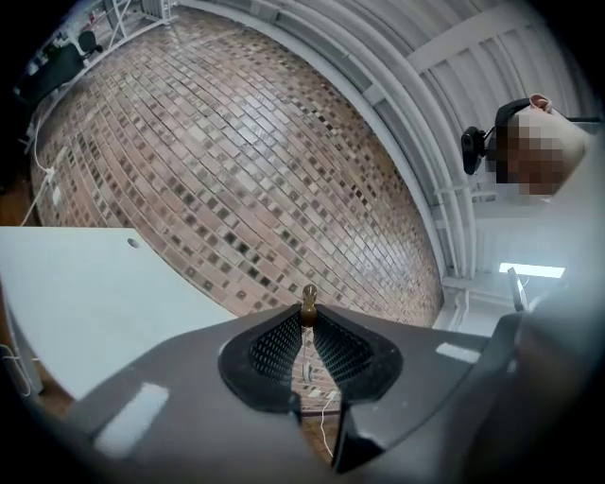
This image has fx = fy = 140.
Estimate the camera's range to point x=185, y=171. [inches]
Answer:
19.9
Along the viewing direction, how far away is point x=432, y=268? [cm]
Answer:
156.2
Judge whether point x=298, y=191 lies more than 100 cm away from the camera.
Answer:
Nope
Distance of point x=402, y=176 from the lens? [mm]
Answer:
1135
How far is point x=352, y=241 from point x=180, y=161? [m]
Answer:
1.043
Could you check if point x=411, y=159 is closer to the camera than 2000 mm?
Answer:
Yep
